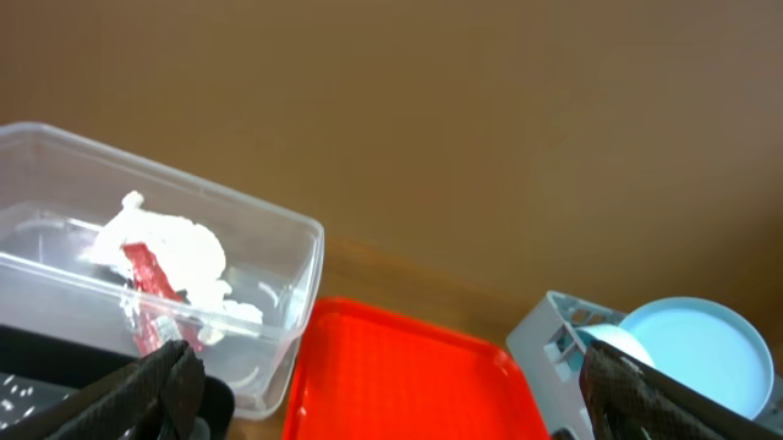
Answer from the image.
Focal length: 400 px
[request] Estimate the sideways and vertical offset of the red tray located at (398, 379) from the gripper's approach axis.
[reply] Right: 0.006 meters; down: 0.283 meters.
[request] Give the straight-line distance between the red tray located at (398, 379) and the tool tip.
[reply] 0.378 meters.
